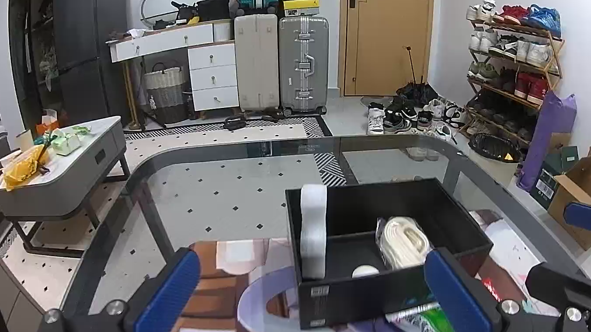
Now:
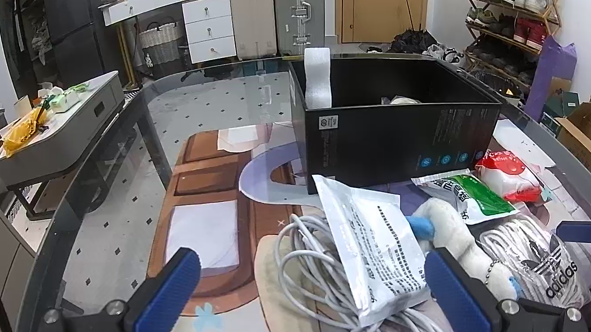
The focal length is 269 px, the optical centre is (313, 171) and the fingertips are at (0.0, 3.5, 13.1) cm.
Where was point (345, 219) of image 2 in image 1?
out of view
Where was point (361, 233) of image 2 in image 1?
out of view
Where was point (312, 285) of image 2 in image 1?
out of view
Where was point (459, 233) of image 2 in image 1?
out of view
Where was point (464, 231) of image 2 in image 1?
out of view
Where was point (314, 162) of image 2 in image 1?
[306, 311]
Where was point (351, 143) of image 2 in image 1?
[340, 301]
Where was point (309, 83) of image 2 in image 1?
[305, 223]
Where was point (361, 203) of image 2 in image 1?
out of view
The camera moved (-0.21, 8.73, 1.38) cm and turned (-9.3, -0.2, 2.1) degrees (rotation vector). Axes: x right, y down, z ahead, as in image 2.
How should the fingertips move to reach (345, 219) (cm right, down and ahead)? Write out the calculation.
In image 1: out of view, so can't triangulate
Depth by eye ≈ 13.6 cm
Right of the camera = (x - centre x) * depth / focal length = (345 - 313) * 13.6 / 269 = 1.6 cm
Down from the camera = (y - centre y) * depth / focal length = (219 - 171) * 13.6 / 269 = 2.4 cm
From the fingertips = (right, down, depth) - fingertips = (1.6, 2.4, 13.6) - (0.0, 3.5, 13.1) = (1.6, -1.1, 0.5) cm
Between the fingers? maybe
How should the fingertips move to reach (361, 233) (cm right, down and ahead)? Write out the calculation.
In image 1: out of view, so can't triangulate
Depth by eye ≈ 14.4 cm
Right of the camera ≈ 2.7 cm
Down from the camera ≈ 3.4 cm
From the fingertips = (right, down, depth) - fingertips = (2.7, 3.4, 14.4) - (0.0, 3.5, 13.1) = (2.7, -0.1, 1.3) cm
Between the fingers? maybe
